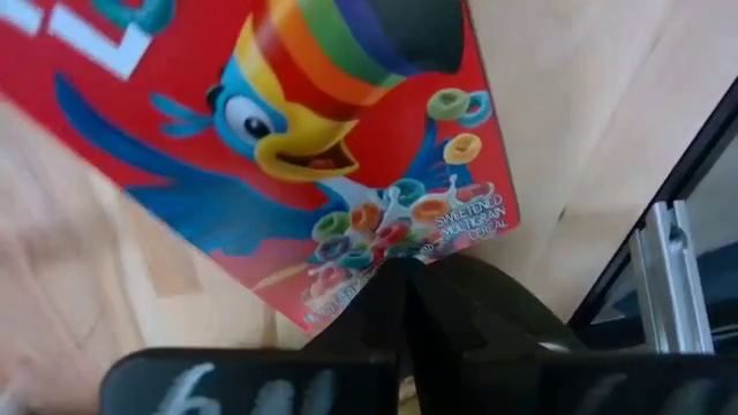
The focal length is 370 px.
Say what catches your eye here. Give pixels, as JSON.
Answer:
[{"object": "red cereal box", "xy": [300, 149]}]

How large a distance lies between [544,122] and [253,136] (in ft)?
0.36

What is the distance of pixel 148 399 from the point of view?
3.6 cm

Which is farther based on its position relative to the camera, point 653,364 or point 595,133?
point 595,133

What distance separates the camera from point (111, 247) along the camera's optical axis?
0.13m

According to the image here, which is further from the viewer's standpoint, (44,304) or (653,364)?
(44,304)

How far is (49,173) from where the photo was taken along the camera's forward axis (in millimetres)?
108

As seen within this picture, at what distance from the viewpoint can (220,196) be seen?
8.3 centimetres

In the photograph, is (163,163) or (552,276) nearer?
(163,163)

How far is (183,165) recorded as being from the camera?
0.08 meters

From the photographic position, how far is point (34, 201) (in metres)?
0.11

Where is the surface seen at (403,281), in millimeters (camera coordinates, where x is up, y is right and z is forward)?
(-17, 7, 87)

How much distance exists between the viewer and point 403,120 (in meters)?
0.08

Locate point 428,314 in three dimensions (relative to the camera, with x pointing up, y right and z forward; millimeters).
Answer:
(-21, 11, 74)

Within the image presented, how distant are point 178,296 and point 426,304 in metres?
0.12

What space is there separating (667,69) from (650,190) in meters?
0.07

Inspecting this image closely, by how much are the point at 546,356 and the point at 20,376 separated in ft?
0.69

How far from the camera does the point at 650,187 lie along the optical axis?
17.9cm
